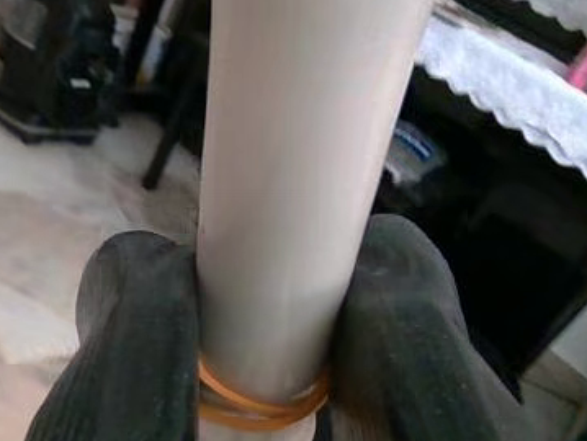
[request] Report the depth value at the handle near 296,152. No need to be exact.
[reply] Around 7 centimeters.
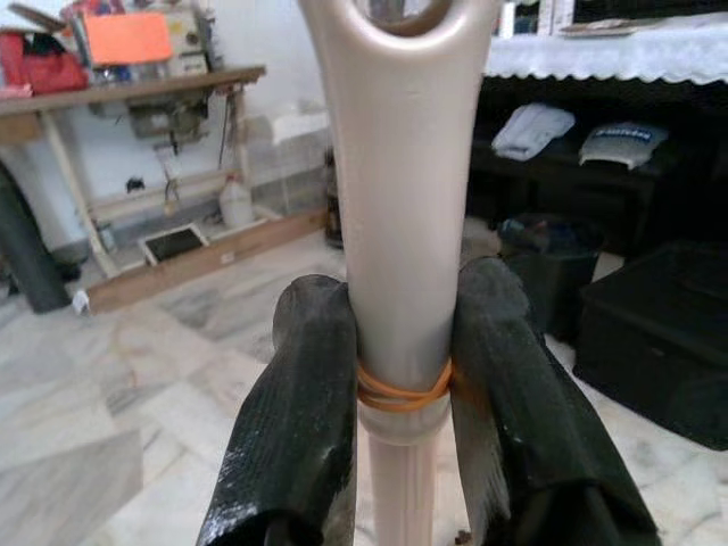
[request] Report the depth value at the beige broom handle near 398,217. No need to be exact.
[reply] Around 7 centimeters.
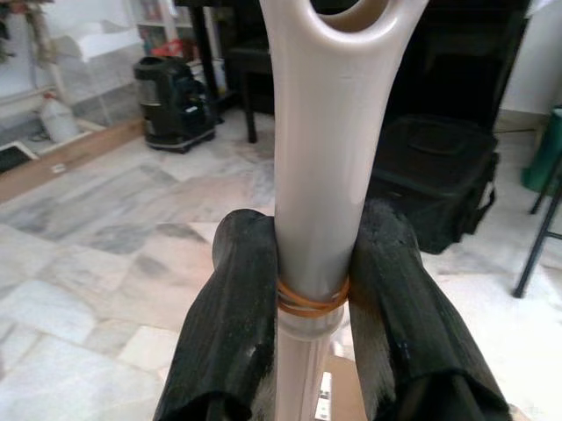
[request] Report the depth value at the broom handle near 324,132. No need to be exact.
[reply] Around 7 centimeters.
